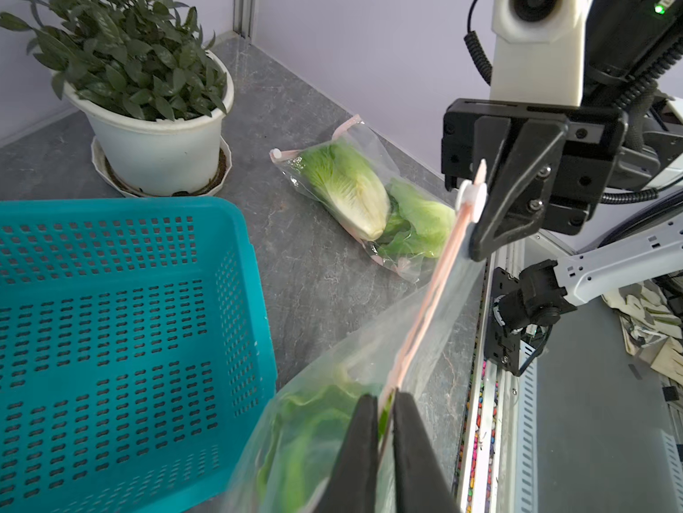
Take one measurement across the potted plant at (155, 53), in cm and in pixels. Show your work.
True span ~ 14.5 cm
Opposite edges: (83, 111), (197, 21)
Apparent span = sqrt((197 - 83)**2 + (111 - 21)**2) = 145 px
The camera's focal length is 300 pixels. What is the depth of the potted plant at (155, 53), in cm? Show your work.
Depth = focal length * true span / apparent span = 300 * 14.5 / 145 = 30.0 cm
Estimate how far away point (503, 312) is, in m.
0.56
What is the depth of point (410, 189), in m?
0.52
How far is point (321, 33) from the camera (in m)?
0.64
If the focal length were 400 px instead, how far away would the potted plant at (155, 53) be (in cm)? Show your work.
Depth = focal length * true span / apparent span = 400 * 14.5 / 145 = 40.0 cm
